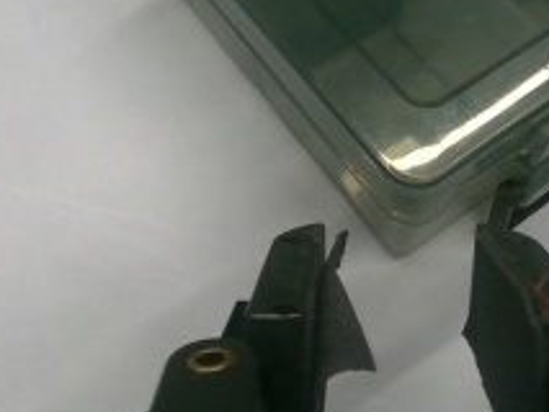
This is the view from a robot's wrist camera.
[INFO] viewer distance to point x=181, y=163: 166 mm
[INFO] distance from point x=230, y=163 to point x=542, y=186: 85 mm
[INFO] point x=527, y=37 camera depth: 115 mm
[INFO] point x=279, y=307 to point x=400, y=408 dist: 71 mm
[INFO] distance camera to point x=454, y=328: 137 mm
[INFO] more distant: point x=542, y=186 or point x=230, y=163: point x=230, y=163
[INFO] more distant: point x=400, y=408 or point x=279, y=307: point x=400, y=408
